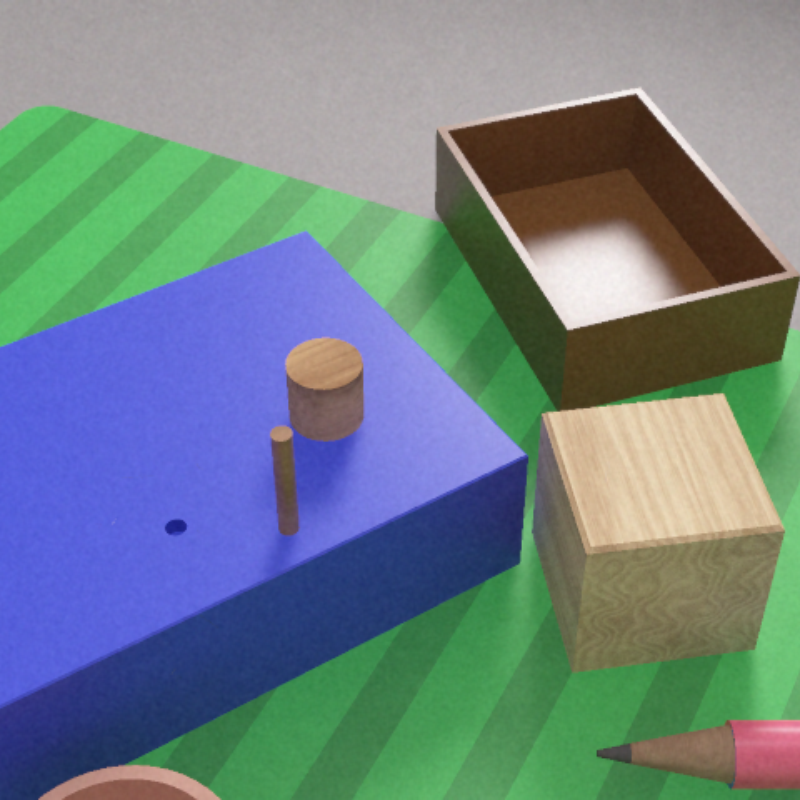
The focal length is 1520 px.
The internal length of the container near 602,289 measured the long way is 95 millimetres.
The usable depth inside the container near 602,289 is 28 millimetres.
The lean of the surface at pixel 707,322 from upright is 0°.
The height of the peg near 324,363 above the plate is 17 millimetres.
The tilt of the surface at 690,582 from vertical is 0°.
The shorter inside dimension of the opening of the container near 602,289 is 63 millimetres.
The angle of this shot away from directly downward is 47°.
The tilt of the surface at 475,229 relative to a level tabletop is 90°.
